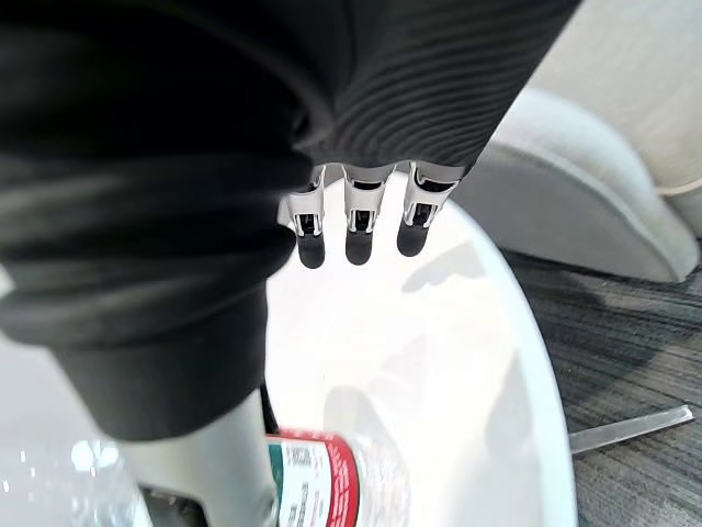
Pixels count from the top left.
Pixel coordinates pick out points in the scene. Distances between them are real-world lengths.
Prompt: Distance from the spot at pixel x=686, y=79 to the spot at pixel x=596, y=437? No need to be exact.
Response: 524mm.

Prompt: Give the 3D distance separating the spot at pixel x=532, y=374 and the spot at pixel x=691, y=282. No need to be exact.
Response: 645mm.

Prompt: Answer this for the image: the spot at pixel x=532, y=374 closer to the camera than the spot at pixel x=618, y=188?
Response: Yes.

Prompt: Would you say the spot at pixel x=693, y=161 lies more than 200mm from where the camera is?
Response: Yes.

